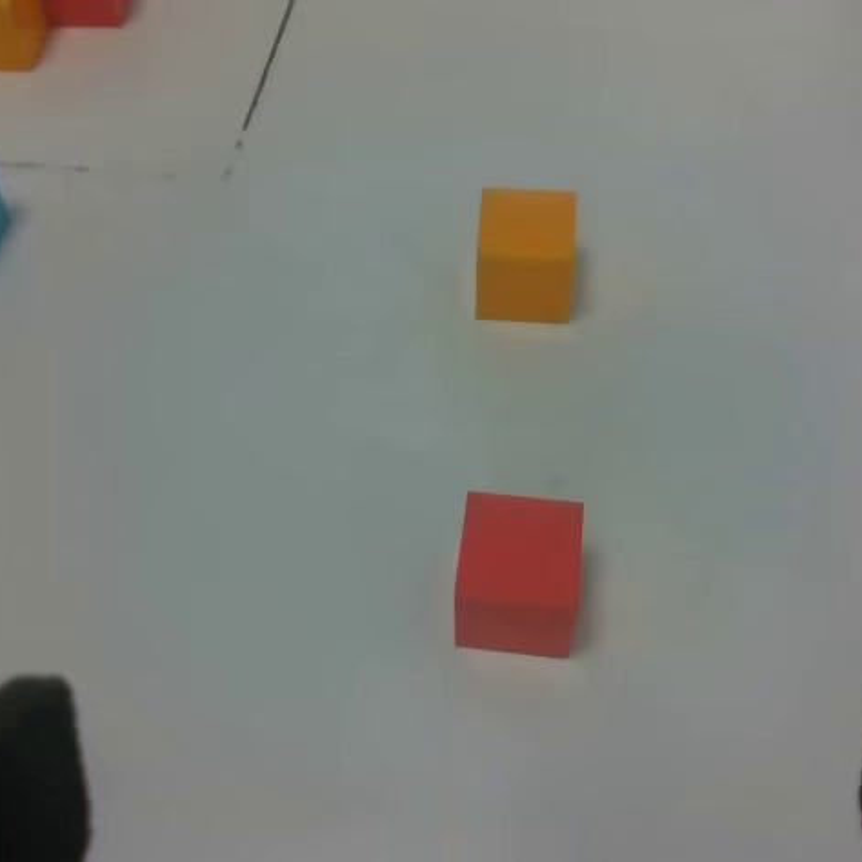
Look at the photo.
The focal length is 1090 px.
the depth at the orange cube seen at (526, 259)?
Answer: ~0.410 metres
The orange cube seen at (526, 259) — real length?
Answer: ~0.050 metres
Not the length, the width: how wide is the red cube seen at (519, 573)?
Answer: ~0.037 metres
